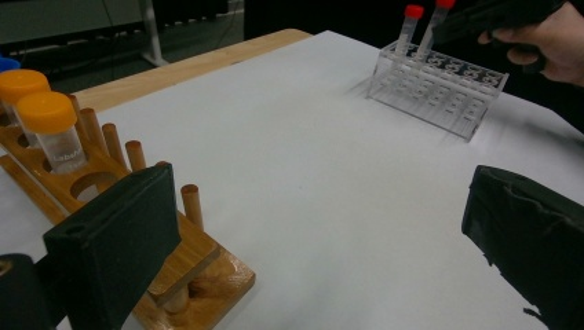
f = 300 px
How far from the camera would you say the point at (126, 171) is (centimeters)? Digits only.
16.6
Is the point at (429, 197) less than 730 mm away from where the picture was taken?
Yes
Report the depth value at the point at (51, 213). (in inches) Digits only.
8.6
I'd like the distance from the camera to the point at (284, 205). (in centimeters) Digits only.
27.2
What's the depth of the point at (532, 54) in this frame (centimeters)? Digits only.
37.8
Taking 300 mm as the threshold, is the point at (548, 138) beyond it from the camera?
Yes
